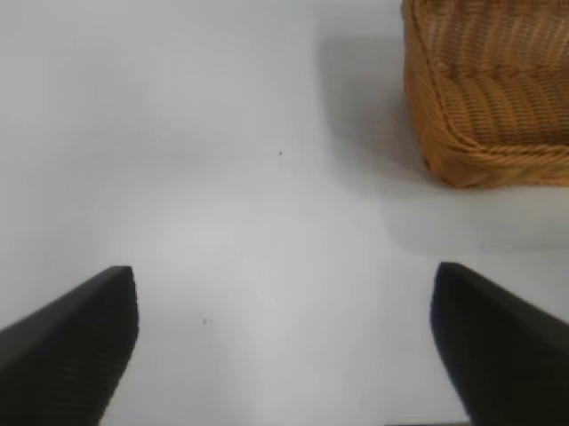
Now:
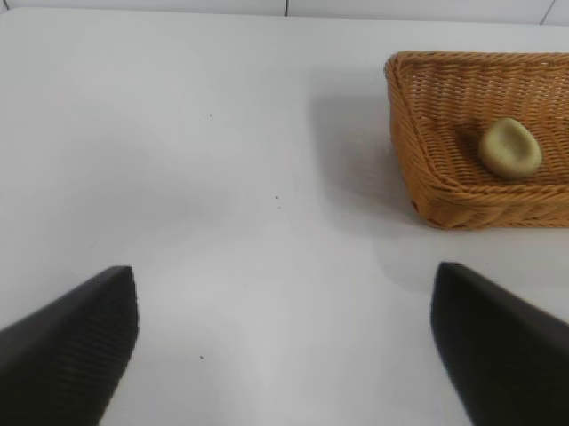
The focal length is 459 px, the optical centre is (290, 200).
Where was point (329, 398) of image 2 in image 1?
[331, 364]
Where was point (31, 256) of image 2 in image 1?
[21, 213]
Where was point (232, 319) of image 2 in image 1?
[232, 283]
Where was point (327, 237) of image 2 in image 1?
[332, 196]
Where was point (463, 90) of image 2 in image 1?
[486, 31]
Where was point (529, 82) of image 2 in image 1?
[559, 22]
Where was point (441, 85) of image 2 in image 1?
[463, 26]
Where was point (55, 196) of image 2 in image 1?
[44, 149]
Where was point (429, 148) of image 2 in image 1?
[445, 98]
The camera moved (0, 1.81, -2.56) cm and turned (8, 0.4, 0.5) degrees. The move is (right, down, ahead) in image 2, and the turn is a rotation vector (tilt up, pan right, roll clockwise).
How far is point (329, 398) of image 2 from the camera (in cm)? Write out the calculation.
Match in image 1: (331, 364)
Lens distortion: small
Corrected for the turn = (331, 364) rotated by (-8, -0.4, -0.5) degrees = (332, 440)
Disparity in y = 440 - 398 = 42 px
Pixels from centre = 440 - 200 = 240 px
Depth = (focal length · move down - pixels from centre · move ahead) / disparity = (459 · 1.81 - 240 · (-2.56)) / 42 = (830.79 - (-614.4)) / 42 = 1445.19 / 42 = 34.4 cm
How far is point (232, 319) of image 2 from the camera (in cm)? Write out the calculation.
Match in image 1: (232, 283)
Lens distortion: small
Corrected for the turn = (232, 283) rotated by (-8, -0.4, -0.5) degrees = (228, 352)
Disparity in y = 352 - 319 = 33 px
Pixels from centre = 352 - 200 = 152 px
Depth = (focal length · move down - pixels from centre · move ahead) / disparity = (459 · 1.81 - 152 · (-2.56)) / 33 = (830.79 - (-389.12)) / 33 = 1219.91 / 33 = 37.0 cm
